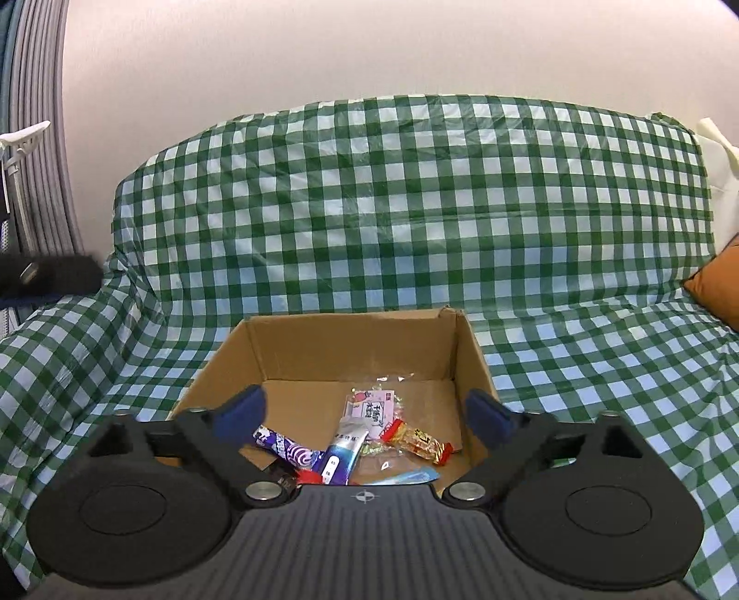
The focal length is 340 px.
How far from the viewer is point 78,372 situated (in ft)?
1.449

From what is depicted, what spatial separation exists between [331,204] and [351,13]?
20.10 inches

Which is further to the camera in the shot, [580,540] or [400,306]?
[400,306]

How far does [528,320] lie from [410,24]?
2.338ft

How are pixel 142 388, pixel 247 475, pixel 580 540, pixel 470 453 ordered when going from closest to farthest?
pixel 580 540 < pixel 247 475 < pixel 470 453 < pixel 142 388

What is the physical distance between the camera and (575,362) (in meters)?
0.480

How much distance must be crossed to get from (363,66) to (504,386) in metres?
0.728

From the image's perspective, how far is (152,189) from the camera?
631 millimetres

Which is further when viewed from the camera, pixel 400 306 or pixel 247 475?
pixel 400 306

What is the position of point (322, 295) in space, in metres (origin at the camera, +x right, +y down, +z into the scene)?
(-0.083, -0.027, 0.648)

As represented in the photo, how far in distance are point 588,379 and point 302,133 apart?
0.653 metres

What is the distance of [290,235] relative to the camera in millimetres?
628

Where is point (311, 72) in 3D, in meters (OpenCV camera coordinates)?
(-0.128, -0.556, 0.665)

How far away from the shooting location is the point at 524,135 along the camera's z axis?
0.557m

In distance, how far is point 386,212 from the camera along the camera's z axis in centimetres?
61.2

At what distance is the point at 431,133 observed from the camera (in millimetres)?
574

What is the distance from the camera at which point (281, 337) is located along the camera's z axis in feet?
1.465
